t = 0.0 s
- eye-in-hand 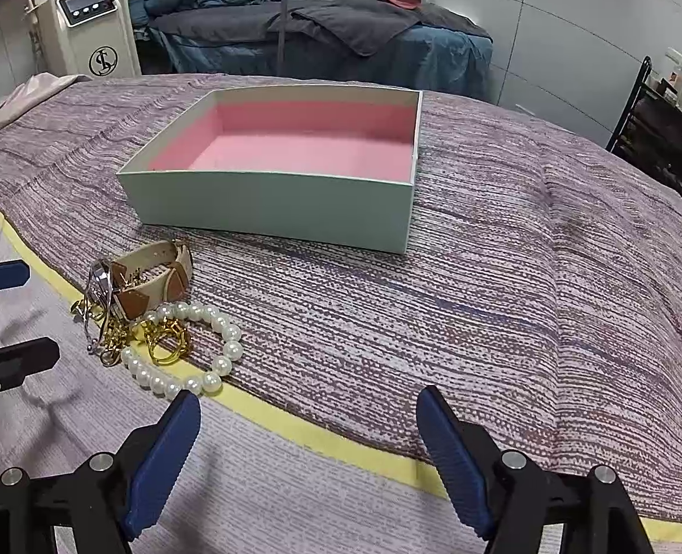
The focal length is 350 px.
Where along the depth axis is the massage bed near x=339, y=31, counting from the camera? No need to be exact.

685 mm

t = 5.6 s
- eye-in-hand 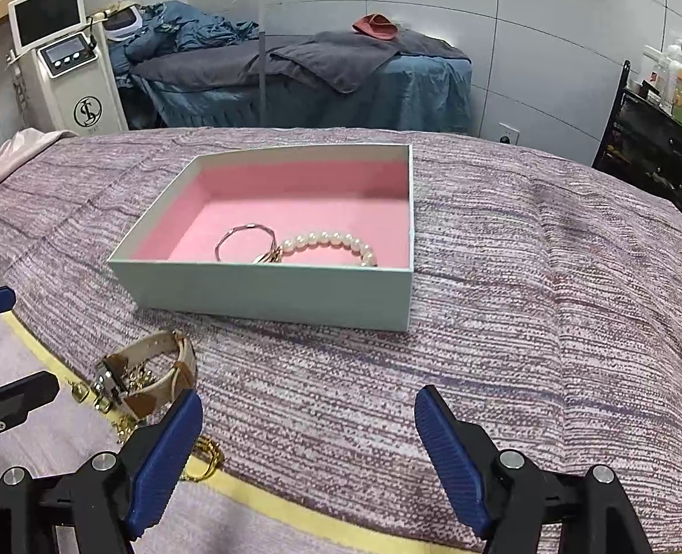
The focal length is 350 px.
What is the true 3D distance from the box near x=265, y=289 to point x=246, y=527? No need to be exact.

125 mm

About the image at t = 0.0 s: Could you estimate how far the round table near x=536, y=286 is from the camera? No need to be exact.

181 mm

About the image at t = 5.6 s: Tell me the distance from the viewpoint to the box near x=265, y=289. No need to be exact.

189 mm

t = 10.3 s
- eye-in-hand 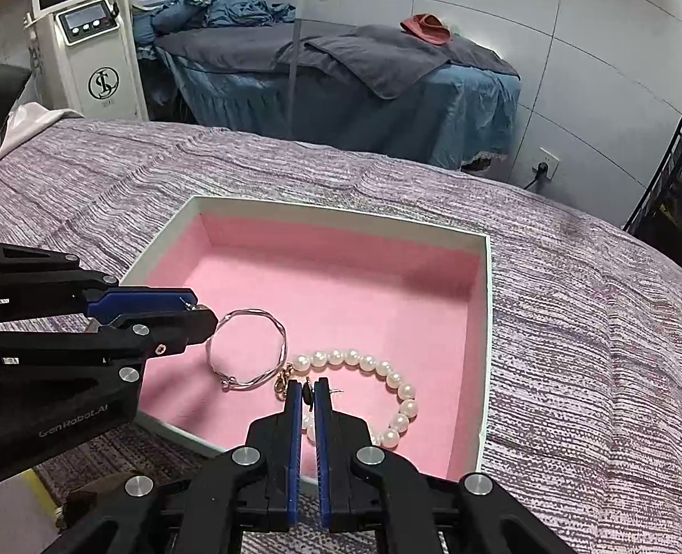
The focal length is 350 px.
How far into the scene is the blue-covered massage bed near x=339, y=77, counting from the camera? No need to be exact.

666 mm

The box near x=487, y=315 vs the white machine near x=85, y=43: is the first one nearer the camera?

Yes

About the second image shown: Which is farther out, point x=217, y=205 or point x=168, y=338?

Point x=217, y=205

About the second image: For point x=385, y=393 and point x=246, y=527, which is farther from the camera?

Point x=385, y=393

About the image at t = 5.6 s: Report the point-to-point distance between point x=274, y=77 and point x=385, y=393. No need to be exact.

854 mm

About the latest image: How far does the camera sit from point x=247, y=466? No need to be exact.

70 mm

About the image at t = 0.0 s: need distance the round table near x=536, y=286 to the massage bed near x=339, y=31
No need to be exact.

787 mm

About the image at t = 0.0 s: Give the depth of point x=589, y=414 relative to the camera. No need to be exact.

127 mm

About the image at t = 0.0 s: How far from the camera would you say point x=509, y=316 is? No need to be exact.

169 mm

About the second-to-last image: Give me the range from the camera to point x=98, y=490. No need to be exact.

51 mm

